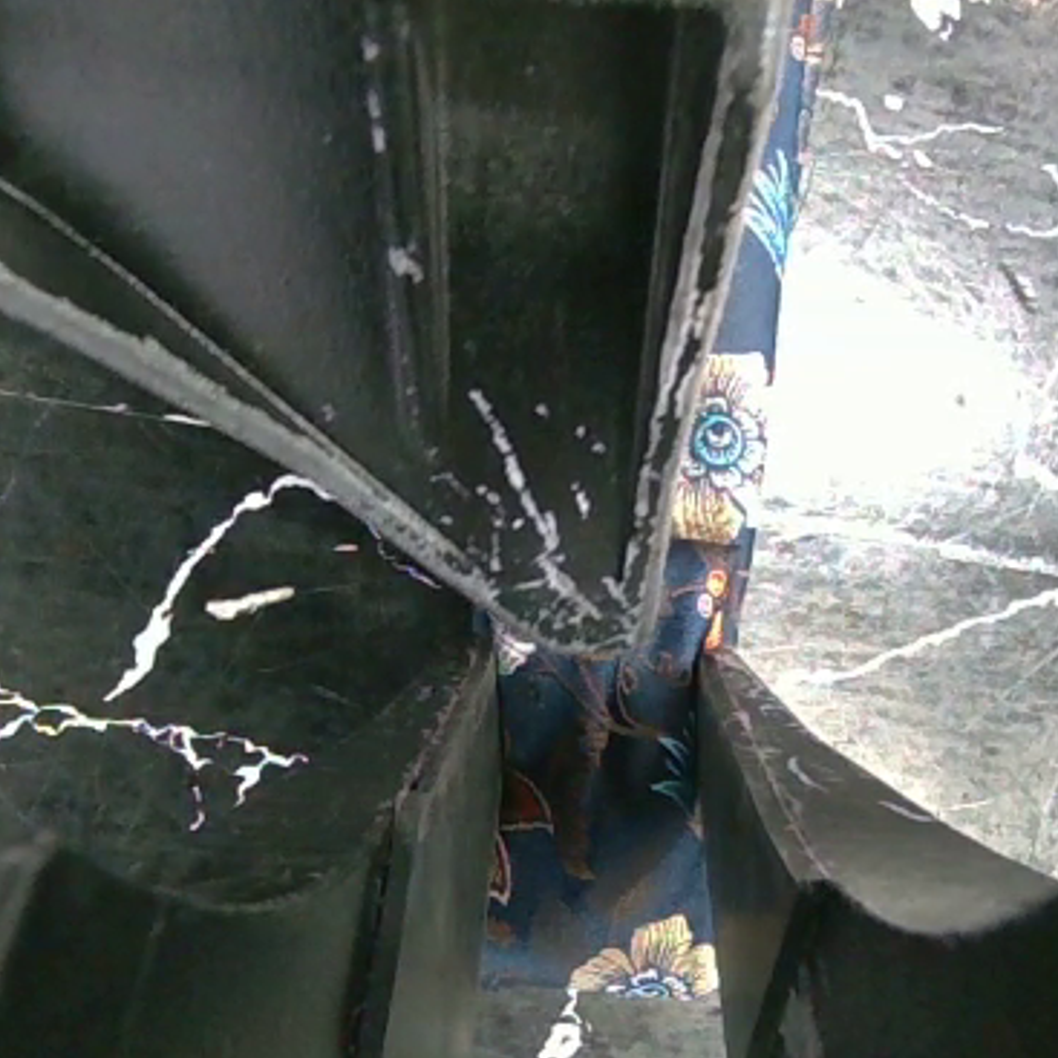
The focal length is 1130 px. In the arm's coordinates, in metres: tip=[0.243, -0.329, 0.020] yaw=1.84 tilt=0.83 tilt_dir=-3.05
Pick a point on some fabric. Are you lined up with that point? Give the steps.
Fabric: pixel (598, 869)
Spot straight below the gripper: (593, 661)
Gap right in the image: about -0.001 m
Gap up in the image: about -0.027 m
Image right, in the arm's axes = (cos(yaw), sin(yaw)) = (cos(1.84), sin(1.84)) = (-0.266, 0.964)
Image up, in the arm's axes = (-sin(yaw), cos(yaw)) = (-0.964, -0.266)
Move = gap right * image right + gap up * image up = -0.001 * (-0.266, 0.964) + (-0.027) * (-0.964, -0.266) = (0.026, 0.006) m
New position = tip + move = (0.243, -0.329) + (0.026, 0.006) = (0.269, -0.323) m
Distance to move = sqrt(0.026^2 + 0.006^2) = 0.027 m
Lined up (within 0.02 m)? 0.027 >= 0.02, so no
